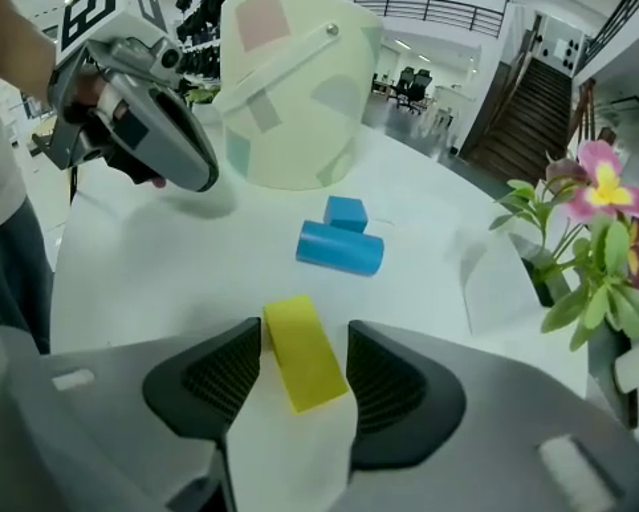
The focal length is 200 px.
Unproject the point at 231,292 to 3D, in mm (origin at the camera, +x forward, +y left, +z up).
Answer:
(132, 60, -26)

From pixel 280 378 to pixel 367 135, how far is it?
17.68 inches

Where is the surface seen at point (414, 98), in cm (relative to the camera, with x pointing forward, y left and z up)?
(340.4, -217.5, 335.7)

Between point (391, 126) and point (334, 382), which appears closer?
point (334, 382)

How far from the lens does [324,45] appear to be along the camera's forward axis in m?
0.103

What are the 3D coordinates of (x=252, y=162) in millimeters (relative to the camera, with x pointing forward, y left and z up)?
(187, 70, 97)

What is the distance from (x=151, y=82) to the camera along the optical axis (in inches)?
3.52

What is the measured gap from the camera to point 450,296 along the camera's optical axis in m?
0.161

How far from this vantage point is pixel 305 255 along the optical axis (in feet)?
0.477

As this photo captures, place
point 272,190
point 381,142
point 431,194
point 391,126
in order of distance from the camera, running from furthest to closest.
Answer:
1. point 391,126
2. point 381,142
3. point 431,194
4. point 272,190

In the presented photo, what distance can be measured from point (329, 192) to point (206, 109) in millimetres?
291

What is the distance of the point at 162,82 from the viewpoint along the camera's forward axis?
101 mm

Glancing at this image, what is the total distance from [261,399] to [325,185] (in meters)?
0.210

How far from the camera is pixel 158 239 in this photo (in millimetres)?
141

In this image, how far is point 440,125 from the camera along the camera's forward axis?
233.1 cm

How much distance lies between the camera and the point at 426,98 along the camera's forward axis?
10.843 ft

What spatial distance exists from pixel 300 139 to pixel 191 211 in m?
0.126

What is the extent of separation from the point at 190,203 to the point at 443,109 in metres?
3.264

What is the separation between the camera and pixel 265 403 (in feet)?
0.325

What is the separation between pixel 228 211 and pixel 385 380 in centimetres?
17.7

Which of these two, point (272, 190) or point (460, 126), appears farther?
point (460, 126)

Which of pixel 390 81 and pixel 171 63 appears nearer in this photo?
pixel 171 63

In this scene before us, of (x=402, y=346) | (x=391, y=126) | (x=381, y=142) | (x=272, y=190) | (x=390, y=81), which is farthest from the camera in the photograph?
(x=390, y=81)
